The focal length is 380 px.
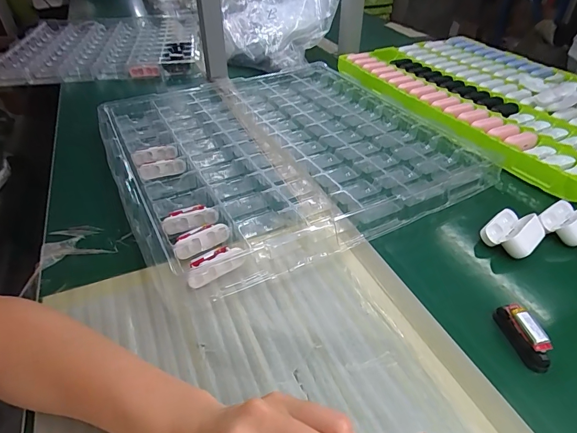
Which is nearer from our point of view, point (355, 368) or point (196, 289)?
point (355, 368)

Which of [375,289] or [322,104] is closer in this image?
[375,289]

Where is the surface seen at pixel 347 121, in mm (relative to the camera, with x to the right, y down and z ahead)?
(101, -163, 650)

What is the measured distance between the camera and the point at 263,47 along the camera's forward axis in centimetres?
89.9

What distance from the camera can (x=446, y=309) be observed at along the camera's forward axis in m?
0.398

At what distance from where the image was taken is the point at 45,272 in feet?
1.299

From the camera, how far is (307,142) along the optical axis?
62.3 cm

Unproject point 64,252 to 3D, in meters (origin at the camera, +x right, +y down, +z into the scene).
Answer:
(-0.248, 0.040, 0.416)

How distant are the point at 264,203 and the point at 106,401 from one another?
0.275m

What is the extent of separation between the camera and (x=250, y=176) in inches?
19.87

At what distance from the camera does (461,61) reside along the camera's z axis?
857 millimetres

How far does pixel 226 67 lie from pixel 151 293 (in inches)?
28.01

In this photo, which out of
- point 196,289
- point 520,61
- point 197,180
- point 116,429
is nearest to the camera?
point 116,429

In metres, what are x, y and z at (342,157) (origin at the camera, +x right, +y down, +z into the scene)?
(0.080, -0.088, 0.561)

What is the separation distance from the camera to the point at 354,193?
0.481 metres

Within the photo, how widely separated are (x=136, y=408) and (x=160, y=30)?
114.1cm

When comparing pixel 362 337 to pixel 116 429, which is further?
pixel 362 337

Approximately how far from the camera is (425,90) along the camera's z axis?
72.0 cm

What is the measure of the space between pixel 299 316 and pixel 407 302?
0.107 meters

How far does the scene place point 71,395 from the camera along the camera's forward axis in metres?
0.257

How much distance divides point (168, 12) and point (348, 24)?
0.673 m

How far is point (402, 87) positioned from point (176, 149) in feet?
1.502

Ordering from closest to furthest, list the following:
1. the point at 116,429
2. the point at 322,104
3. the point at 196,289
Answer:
the point at 116,429 → the point at 196,289 → the point at 322,104
